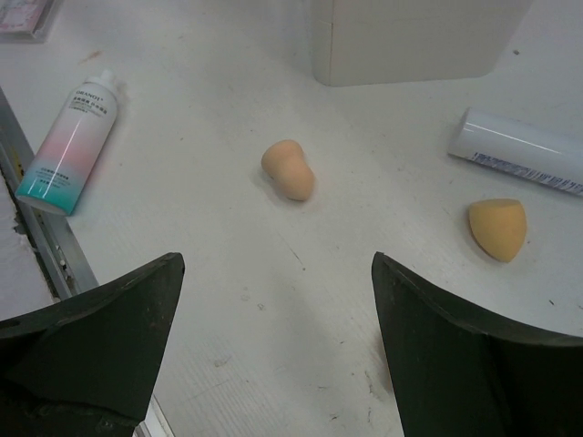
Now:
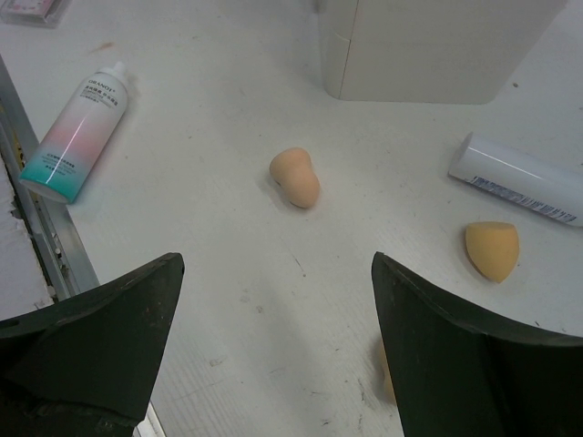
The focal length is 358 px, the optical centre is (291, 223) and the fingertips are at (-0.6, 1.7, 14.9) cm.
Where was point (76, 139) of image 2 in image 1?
[68, 151]
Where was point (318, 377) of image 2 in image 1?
[324, 371]
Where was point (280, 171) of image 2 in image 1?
[271, 165]
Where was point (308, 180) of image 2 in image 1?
[300, 172]
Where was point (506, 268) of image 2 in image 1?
[514, 246]
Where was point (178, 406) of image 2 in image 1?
[186, 408]
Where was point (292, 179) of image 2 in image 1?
[284, 172]
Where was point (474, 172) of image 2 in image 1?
[474, 149]
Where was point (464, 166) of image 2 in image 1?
[463, 143]
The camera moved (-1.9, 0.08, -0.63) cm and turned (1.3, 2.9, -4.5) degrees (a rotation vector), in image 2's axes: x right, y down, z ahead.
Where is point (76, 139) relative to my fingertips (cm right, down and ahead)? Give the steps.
Match in image 1: (68, 151)
Lens distortion: small
Corrected for the turn = (68, 151) rotated by (-1.3, -2.9, 4.5) degrees = (50, 139)
Shift in x = 50 − 76 = -26 px
Pixels from centre = 50 − 291 = -241 px
Depth = (focal length × move right − pixels from centre × move ahead) ÷ shift = (358 × (-1.9) − (-241) × (-0.63)) ÷ (-26) = (-680.2 − 151.83) ÷ (-26) = -832.03 ÷ (-26) = 32.0 cm
Right of the camera ≈ -19.5 cm
Down from the camera ≈ -7.6 cm
Offset = (right, down, depth) − fingertips = (-19.5, -7.6, 32.0) − (-0.6, 1.7, 14.9) = (-18.9, -9.3, 17.1) cm
Would the fingertips close on that exact spot? no
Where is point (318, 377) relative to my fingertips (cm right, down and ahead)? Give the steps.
Match in image 1: (324, 371)
Lens distortion: small
Corrected for the turn = (324, 371) rotated by (-1.3, -2.9, 4.5) degrees = (294, 382)
Shift in x = 294 − 318 = -24 px
Pixels from centre = 294 − 291 = 3 px
Depth = (focal length × move right − pixels from centre × move ahead) ÷ shift = (358 × (-1.9) − 3 × (-0.63)) ÷ (-24) = (-680.2 − (-1.89)) ÷ (-24) = -678.31 ÷ (-24) = 28.3 cm
Right of the camera = (x − centre x) × depth ÷ focal length = (318 − 291) × 28.3 ÷ 358 = 2.1 cm
Down from the camera = (y − centre y) × depth ÷ focal length = (377 − 223) × 28.3 ÷ 358 = 12.2 cm
Offset = (right, down, depth) − fingertips = (2.1, 12.2, 28.3) − (-0.6, 1.7, 14.9) = (2.7, 10.5, 13.4) cm
Would the fingertips close on that exact spot? no
